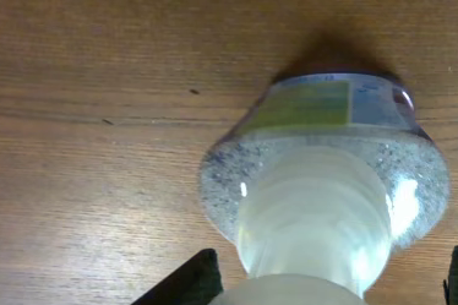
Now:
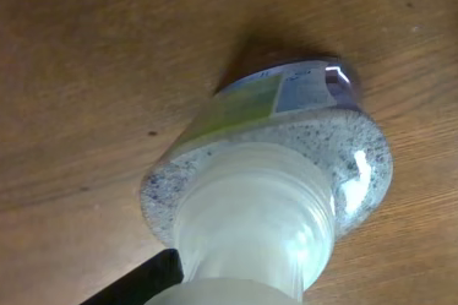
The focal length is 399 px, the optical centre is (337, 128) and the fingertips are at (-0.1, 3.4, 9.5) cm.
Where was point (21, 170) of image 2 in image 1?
[55, 85]
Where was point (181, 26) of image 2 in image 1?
[262, 1]
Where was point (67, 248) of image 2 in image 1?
[70, 172]
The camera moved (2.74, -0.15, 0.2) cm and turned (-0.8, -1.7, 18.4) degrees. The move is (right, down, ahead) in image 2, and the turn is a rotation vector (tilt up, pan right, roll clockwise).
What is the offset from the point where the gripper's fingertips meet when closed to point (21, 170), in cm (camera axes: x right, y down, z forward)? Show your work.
In image 1: (55, 85)
Lens distortion: small
Corrected for the turn = (55, 85) rotated by (0.8, 1.7, -18.4) degrees = (72, 168)
Disparity in x = 72 - 21 = 51 px
Pixels from centre = 72 - 337 = -265 px
Depth = (focal length * move right - pixels from centre * move ahead) / disparity = (399 * 2.74 - (-265) * 0.2) / 51 = (1093.26 - (-53)) / 51 = 1146.26 / 51 = 22.5 cm
Right of the camera ~ -18.1 cm
Down from the camera ~ 2.4 cm
From the fingertips = (right, down, depth) - fingertips = (-18.1, 2.4, 22.5) - (-0.1, 3.4, 9.5) = (-18.0, -1.0, 13.0) cm
Between the fingers? no
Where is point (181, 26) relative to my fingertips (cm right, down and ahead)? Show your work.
In image 1: (262, 1)
Lens distortion: small
Corrected for the turn = (262, 1) rotated by (0.8, 1.7, -18.4) degrees = (237, 24)
Disparity in x = 237 - 181 = 56 px
Pixels from centre = 237 - 337 = -100 px
Depth = (focal length * move right - pixels from centre * move ahead) / disparity = (399 * 2.74 - (-100) * 0.2) / 56 = (1093.26 - (-20)) / 56 = 1113.26 / 56 = 19.9 cm
Right of the camera = (x - centre x) * depth / focal length = (181 - 337) * 19.9 / 399 = -7.8 cm
Down from the camera = (y - centre y) * depth / focal length = (26 - 128) * 19.9 / 399 = -5.1 cm
From the fingertips = (right, down, depth) - fingertips = (-7.8, -5.1, 19.9) - (-0.1, 3.4, 9.5) = (-7.7, -8.5, 10.4) cm
Between the fingers? no
